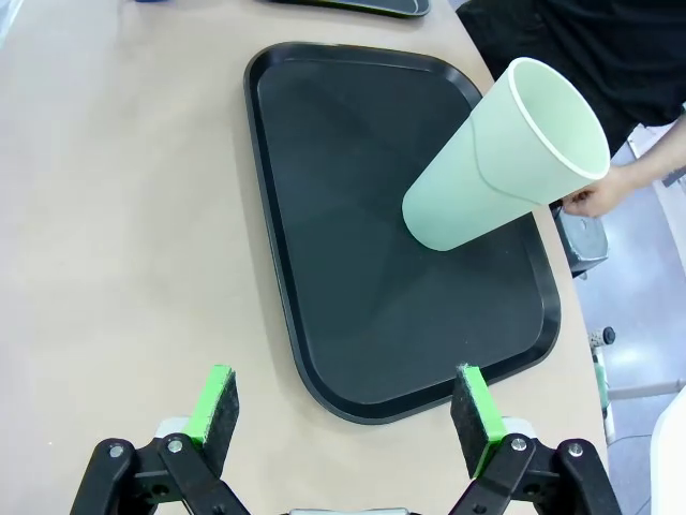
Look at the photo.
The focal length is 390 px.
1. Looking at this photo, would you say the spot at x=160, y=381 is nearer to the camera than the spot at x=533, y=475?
no
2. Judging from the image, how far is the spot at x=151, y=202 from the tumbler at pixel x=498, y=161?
approx. 24.2 centimeters
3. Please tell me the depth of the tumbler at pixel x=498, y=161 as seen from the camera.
approx. 20.8 centimeters
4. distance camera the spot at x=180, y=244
approx. 26.3 centimeters
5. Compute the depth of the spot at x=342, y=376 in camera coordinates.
approx. 26.8 centimeters
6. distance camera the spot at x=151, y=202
approx. 26.4 centimeters
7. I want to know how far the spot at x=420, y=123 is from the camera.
approx. 36.8 centimeters
